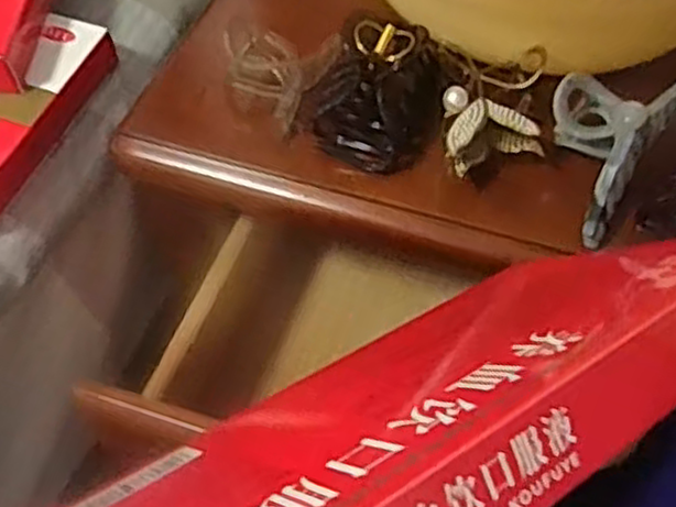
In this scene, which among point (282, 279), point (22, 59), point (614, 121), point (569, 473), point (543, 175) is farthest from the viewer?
point (282, 279)

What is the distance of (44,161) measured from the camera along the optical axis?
0.503m

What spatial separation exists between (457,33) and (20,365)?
0.341 meters

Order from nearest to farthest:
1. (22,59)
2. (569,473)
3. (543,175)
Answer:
(569,473) → (543,175) → (22,59)

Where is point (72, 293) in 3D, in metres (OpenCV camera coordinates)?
(-0.175, 0.026, 0.528)

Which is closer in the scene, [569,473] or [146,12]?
[569,473]

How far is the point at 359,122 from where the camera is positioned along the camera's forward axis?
452mm

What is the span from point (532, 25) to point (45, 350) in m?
0.367

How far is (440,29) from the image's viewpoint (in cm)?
49.1

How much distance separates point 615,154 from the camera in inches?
16.00

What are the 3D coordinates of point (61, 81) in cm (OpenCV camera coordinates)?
(-17.2, -10.7, 50.6)

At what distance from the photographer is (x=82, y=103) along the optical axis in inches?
20.41

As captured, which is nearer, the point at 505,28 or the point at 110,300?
the point at 505,28

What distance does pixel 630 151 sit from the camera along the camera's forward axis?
409mm

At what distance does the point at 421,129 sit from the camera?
0.457m

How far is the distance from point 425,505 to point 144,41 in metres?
0.465

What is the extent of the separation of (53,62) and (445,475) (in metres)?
0.419

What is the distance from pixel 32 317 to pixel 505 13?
34.5 centimetres

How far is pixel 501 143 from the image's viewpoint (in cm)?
43.4

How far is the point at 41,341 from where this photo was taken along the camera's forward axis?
1.677ft

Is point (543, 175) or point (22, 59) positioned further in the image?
point (22, 59)

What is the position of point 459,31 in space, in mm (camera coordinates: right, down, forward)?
(75, -137, 488)

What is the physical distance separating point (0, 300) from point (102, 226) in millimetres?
90
